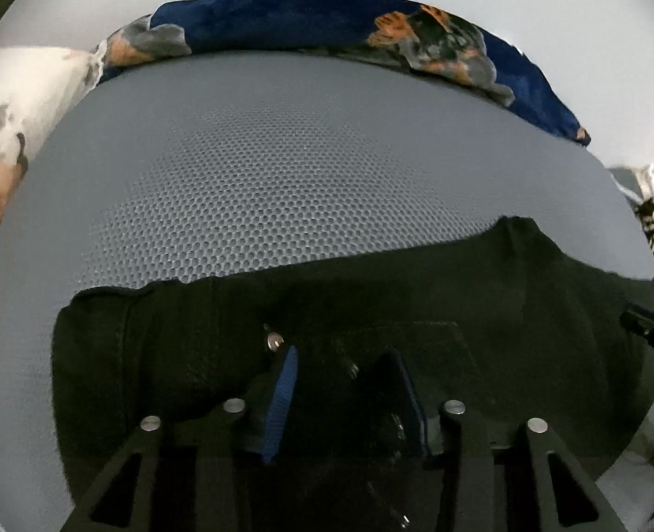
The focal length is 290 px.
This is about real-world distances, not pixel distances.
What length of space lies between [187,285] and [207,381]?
0.053 m

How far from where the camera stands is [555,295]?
7.07 inches

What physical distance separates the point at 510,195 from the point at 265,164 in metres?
0.242

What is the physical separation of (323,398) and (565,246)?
0.973 ft

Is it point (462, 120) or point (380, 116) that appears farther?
point (462, 120)

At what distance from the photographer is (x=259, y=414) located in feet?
0.243

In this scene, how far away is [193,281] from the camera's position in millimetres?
142

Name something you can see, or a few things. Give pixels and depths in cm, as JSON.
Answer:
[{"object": "black cloth pants", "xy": [435, 312], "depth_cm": 15.2}]

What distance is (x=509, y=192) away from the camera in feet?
0.819

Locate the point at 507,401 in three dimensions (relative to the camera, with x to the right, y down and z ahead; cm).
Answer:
(10.7, 8.0, 13.2)

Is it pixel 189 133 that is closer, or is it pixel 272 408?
pixel 272 408

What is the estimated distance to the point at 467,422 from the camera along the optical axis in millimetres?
63

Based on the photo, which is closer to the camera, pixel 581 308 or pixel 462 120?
pixel 581 308

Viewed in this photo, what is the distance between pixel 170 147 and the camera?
196 mm

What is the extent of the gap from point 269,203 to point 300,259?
0.046 m

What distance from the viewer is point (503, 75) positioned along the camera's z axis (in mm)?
335

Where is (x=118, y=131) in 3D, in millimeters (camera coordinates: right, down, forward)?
(-204, -131, 200)

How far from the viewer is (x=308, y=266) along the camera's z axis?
0.508 feet
